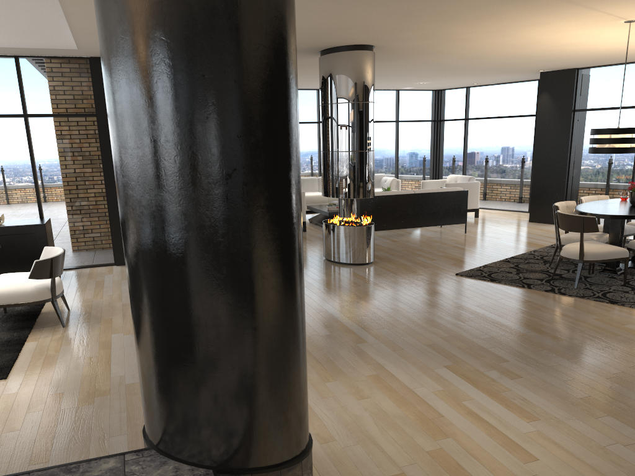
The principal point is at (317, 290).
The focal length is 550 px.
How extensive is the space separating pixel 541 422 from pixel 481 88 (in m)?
10.8

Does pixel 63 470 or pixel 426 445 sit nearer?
pixel 63 470

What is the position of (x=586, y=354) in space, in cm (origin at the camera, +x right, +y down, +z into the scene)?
(205, 49, 417)

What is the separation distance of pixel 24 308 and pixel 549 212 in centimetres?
889

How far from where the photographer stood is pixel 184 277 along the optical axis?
223 cm

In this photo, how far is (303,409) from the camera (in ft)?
8.20

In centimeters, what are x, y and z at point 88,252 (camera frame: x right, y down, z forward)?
(-319, -53, 762)

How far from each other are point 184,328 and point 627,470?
2269mm

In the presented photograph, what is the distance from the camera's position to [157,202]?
7.19ft

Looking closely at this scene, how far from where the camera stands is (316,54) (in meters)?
7.25

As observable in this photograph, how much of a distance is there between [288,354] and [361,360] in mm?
1902

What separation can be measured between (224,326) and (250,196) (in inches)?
21.4

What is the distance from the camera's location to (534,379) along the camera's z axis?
3.77 meters

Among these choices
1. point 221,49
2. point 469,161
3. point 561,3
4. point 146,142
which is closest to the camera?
point 221,49

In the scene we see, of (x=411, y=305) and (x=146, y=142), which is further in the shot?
(x=411, y=305)

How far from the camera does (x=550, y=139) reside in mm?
10022

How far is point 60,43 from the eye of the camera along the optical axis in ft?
20.9

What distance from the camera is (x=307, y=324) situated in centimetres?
503

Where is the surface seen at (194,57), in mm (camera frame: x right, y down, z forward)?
(-447, -846, 1987)

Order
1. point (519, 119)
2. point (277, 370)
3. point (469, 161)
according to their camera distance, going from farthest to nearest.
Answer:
point (469, 161)
point (519, 119)
point (277, 370)

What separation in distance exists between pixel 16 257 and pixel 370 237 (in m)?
4.44

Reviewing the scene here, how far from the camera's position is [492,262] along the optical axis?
7235 mm

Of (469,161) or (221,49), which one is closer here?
(221,49)
